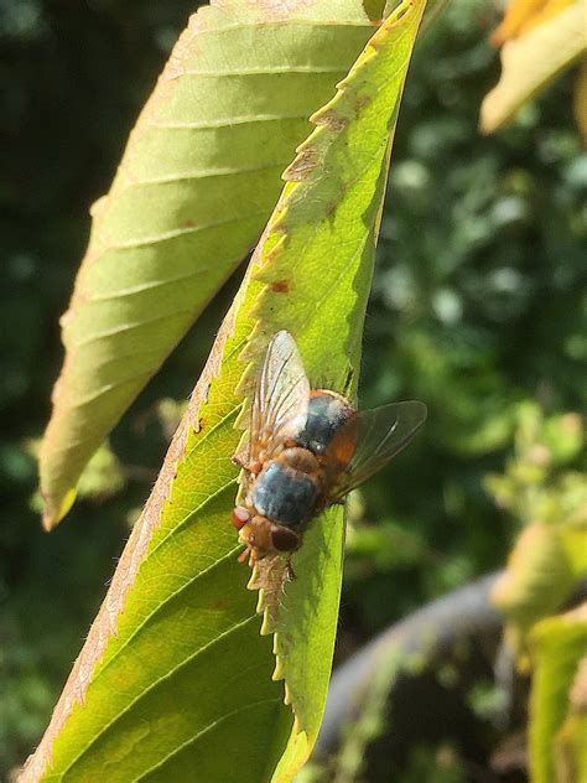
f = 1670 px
the fly depth: 4 inches
